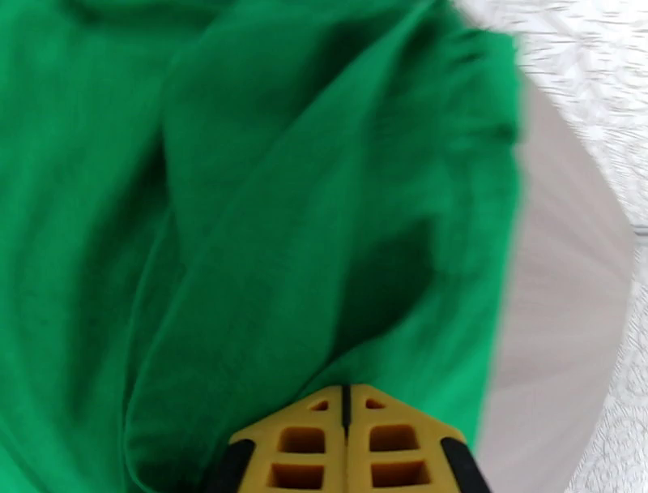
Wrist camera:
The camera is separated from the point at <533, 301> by 6.5in.
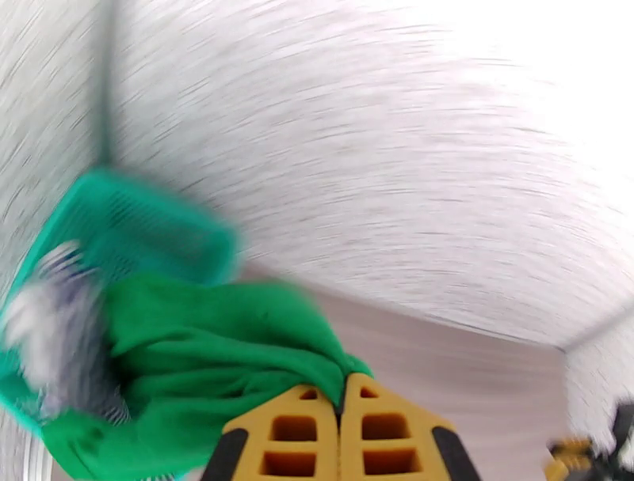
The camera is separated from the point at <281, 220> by 18.2in.
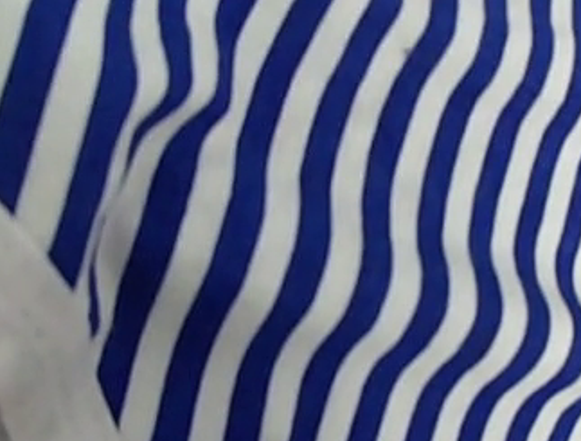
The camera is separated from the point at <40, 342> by 3.2in.
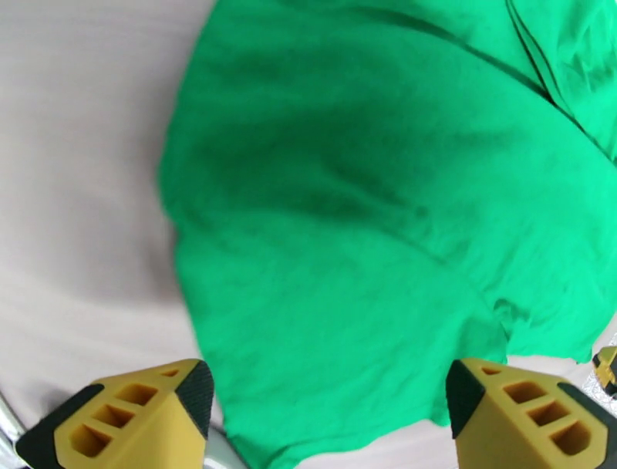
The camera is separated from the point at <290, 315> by 4.9in.
